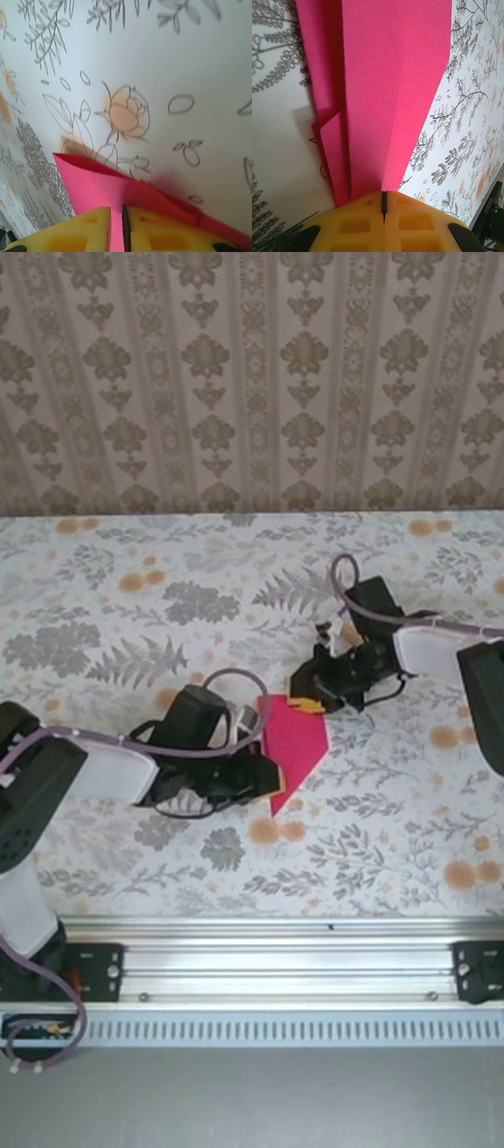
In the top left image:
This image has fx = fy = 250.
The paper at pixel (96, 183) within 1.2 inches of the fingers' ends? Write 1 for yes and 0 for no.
1

